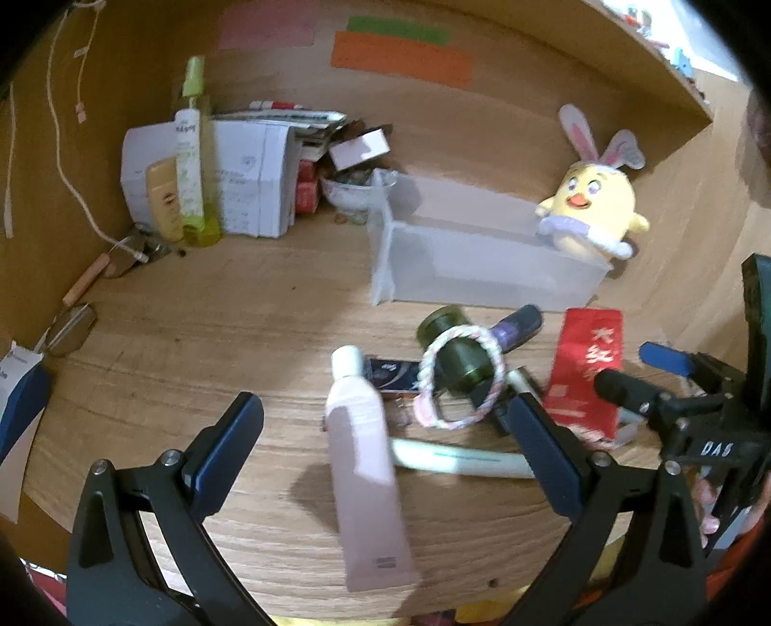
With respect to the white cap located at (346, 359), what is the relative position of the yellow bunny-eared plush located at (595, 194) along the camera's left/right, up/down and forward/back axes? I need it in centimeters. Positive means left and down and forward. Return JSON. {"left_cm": -34.3, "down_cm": -20.8, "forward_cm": 15.7}
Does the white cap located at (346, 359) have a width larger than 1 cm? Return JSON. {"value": true}
